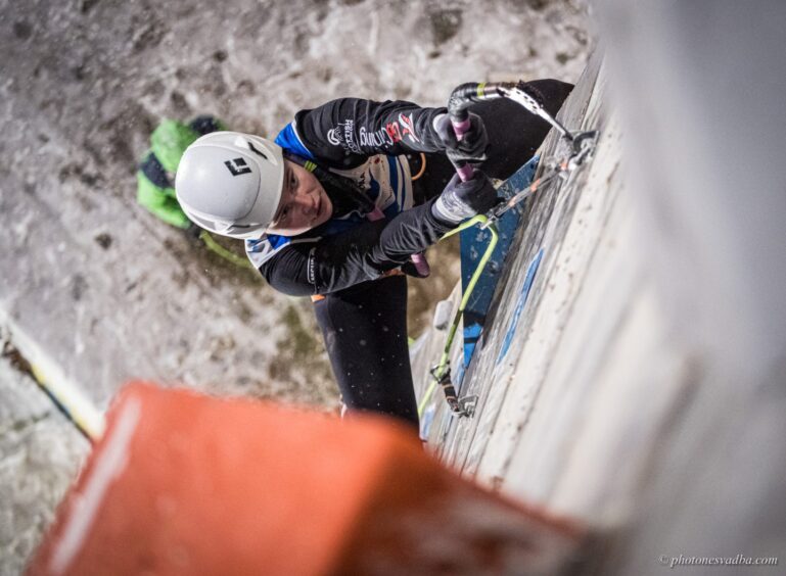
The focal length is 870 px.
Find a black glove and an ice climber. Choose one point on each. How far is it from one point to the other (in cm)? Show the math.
Black glove: at (465, 198), depth ≈ 169.1 cm
Ice climber: at (357, 214), depth ≈ 201.6 cm
Offset across the image ≈ 22.3 cm
Depth offset = 201.6 − 169.1 = 32.5 cm
Distance = √(offset across the image² + depth offset²) = √(22.3² + 32.5²) = 39.4 cm
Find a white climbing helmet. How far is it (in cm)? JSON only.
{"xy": [231, 183], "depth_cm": 183.4}
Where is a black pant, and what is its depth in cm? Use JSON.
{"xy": [382, 300], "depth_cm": 215.9}
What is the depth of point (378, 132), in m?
1.870
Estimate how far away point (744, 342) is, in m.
0.879
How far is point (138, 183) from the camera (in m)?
2.866
